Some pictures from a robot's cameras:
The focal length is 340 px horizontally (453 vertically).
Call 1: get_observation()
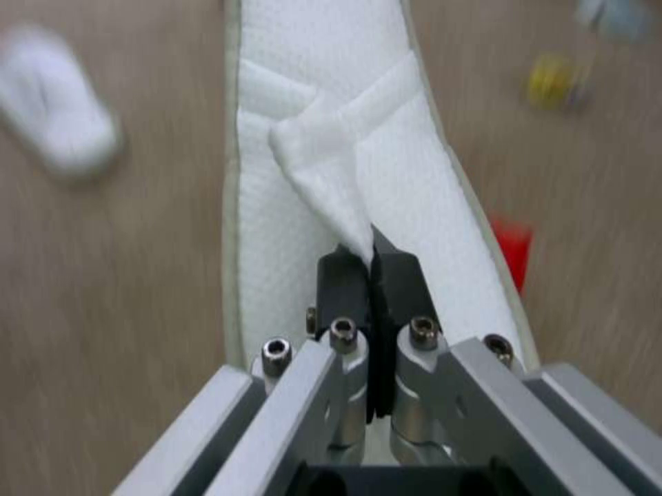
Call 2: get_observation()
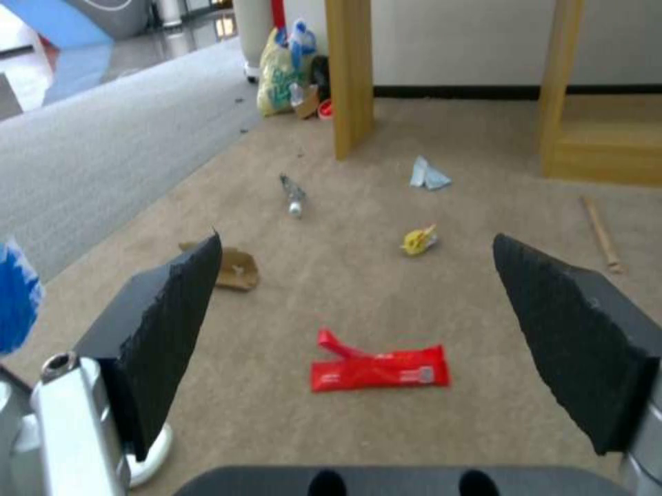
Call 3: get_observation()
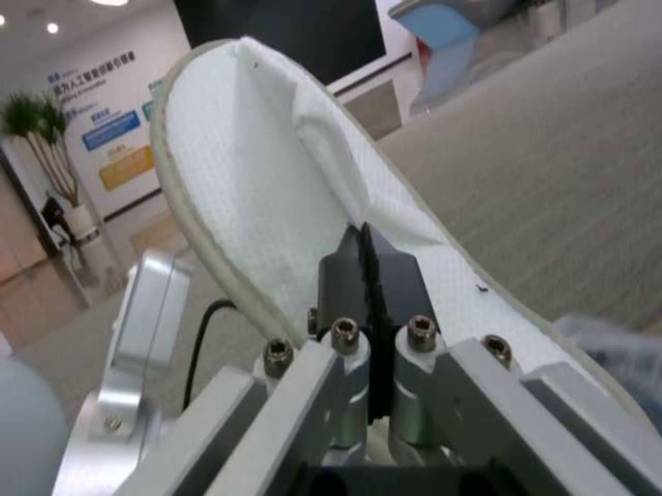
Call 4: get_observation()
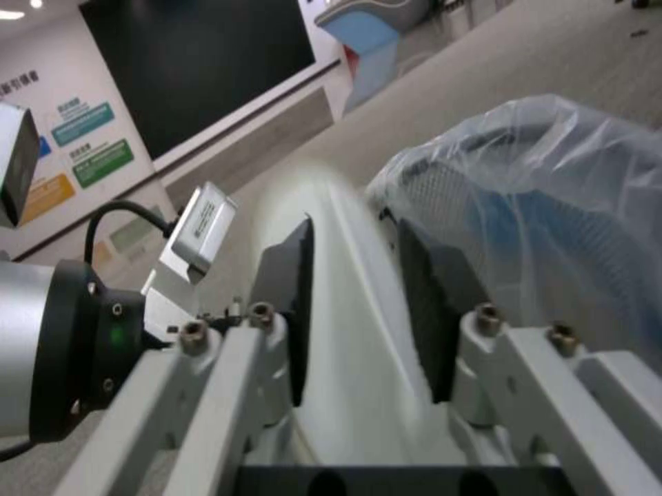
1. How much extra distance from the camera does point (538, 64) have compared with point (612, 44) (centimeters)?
Depth difference is 23.3 centimeters.
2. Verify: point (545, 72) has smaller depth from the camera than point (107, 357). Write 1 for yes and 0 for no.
0
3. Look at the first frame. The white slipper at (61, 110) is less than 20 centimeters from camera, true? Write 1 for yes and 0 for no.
0
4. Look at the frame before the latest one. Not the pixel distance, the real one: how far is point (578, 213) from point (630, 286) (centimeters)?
About 29.7 centimeters, straight-line.
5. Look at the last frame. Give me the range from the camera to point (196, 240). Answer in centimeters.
Its depth is about 19.3 centimeters.
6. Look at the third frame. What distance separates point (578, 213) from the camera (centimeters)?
Approximately 95.5 centimeters.
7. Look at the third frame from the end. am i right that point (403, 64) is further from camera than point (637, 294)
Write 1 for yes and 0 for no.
1
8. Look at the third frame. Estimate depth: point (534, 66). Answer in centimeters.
Around 243.4 centimeters.
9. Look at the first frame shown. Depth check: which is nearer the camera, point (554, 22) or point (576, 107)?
It looks like point (576, 107) is nearer.
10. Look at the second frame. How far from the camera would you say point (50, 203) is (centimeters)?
About 129.7 centimeters.
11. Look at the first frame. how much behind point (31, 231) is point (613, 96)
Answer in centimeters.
Depth difference is 13.6 centimeters.
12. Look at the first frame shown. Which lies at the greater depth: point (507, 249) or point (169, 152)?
Point (169, 152) is more distant.
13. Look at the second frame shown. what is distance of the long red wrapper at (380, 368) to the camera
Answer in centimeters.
That's 56.6 centimeters.
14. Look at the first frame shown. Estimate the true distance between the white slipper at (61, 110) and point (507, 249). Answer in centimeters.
Around 52.9 centimeters.
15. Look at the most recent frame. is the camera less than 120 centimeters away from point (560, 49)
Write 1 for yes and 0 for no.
0
